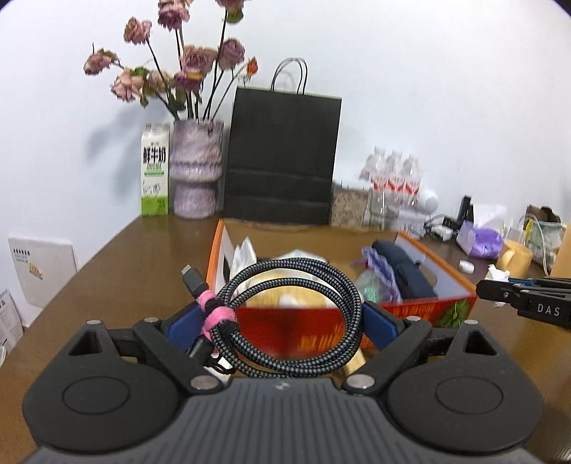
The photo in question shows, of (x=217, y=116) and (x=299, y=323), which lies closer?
(x=299, y=323)

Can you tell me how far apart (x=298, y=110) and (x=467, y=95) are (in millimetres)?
645

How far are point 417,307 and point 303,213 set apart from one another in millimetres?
431

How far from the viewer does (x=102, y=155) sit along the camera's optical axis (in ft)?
2.10

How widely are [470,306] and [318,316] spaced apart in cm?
21.2

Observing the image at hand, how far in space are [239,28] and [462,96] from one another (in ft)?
2.46

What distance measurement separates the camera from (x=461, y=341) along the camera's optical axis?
2.75 inches

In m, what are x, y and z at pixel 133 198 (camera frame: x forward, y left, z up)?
(0.701, 0.448, 0.122)

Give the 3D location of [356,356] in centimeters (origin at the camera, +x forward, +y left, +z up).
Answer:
(24.9, -7.5, -12.1)

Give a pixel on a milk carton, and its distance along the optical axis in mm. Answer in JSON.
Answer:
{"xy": [155, 168], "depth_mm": 588}

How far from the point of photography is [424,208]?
0.74m

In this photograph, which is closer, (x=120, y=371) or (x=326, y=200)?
(x=120, y=371)

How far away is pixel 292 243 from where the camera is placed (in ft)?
1.48

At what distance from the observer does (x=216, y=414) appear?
0.05 m

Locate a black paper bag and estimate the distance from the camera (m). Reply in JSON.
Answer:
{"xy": [282, 161], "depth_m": 0.606}

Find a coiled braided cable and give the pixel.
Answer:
(335, 286)

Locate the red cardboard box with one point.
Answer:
[403,311]

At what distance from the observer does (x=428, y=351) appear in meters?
0.08

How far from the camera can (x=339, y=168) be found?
735mm

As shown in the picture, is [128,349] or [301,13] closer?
[128,349]

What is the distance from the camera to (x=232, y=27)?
1.809ft
